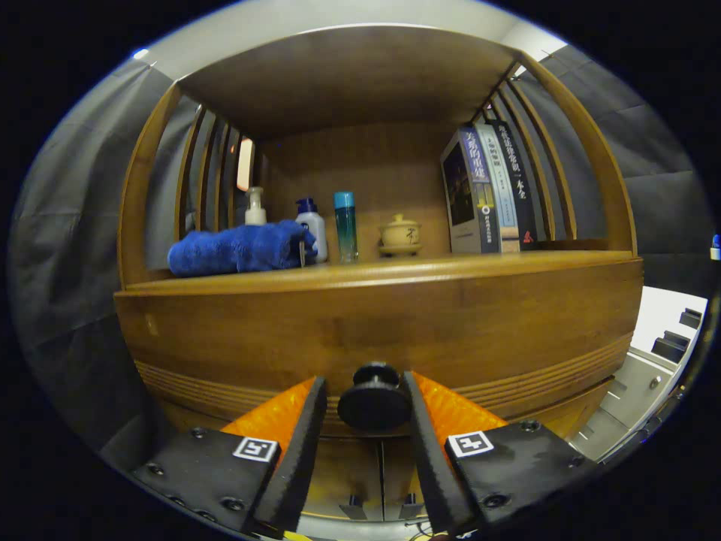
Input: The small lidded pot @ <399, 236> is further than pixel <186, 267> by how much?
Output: approx. 19.2cm
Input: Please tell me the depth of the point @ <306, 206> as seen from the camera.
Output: approx. 46.0cm
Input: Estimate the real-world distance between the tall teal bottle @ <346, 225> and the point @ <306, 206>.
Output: approx. 9.2cm
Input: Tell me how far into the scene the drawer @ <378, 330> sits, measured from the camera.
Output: approx. 16.0cm
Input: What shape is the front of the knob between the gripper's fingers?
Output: It is round, like a disc.
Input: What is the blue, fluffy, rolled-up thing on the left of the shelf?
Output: A rolled towel
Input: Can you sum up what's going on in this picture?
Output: A two-fingered gripper is positioned around the dark knob of a wooden cabinet drawer, below a shelf holding books, bottles, a blue towel and a small lidded pot.
